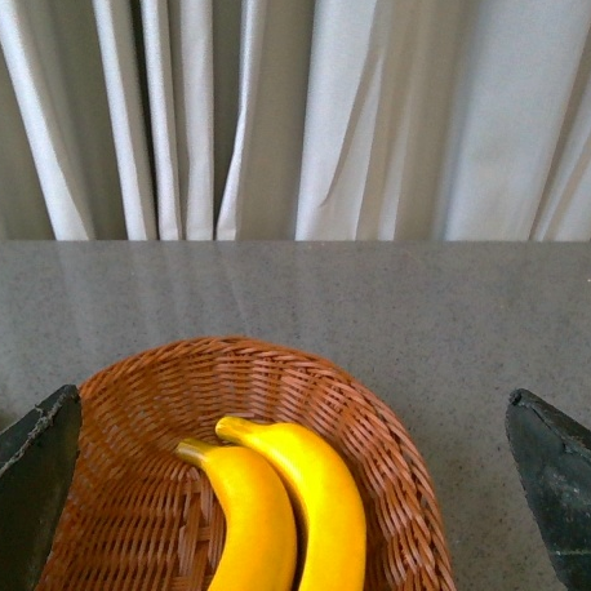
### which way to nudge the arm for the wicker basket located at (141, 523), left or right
left

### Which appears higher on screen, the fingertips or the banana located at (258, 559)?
the fingertips

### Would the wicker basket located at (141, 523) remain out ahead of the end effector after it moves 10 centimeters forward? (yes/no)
yes

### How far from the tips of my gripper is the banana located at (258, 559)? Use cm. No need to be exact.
19 centimeters

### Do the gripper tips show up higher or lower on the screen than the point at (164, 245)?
lower

